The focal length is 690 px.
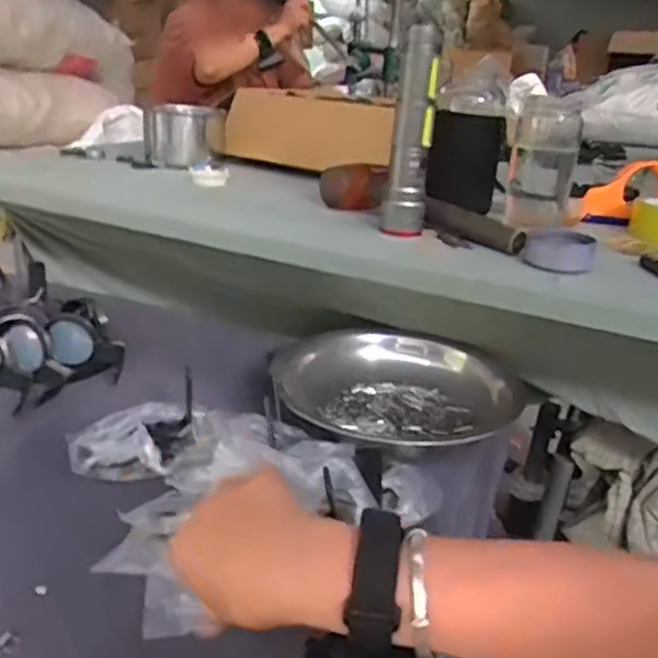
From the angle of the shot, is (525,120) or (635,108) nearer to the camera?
(525,120)

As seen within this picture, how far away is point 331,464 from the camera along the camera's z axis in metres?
0.50

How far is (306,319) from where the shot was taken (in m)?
0.90

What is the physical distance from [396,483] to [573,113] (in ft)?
1.43

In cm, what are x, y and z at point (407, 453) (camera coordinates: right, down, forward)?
(7.5, 11.9, 65.8)

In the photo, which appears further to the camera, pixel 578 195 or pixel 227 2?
pixel 227 2

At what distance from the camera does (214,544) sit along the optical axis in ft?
1.21

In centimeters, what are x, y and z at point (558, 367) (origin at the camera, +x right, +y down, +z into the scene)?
(25.9, 4.4, 77.6)

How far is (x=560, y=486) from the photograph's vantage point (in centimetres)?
92.1

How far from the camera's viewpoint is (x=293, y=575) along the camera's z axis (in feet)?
1.14

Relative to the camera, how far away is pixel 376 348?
77.6cm

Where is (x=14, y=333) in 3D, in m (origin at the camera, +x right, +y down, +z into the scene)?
(-0.353, 0.006, 0.773)

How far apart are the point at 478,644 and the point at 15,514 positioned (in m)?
0.42

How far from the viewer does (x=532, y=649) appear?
329 millimetres

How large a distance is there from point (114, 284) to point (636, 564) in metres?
0.87

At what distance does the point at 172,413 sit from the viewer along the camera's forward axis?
26.22 inches

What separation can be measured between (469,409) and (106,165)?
0.66m

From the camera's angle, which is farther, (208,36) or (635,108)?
(208,36)

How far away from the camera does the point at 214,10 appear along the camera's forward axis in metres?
1.71

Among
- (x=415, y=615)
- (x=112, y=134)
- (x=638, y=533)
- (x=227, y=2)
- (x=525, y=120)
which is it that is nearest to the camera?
(x=415, y=615)

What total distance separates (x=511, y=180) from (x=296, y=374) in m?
0.32

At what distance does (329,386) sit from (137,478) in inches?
10.22

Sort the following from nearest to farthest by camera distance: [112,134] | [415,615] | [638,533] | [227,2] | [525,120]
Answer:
[415,615] < [525,120] < [638,533] < [112,134] < [227,2]
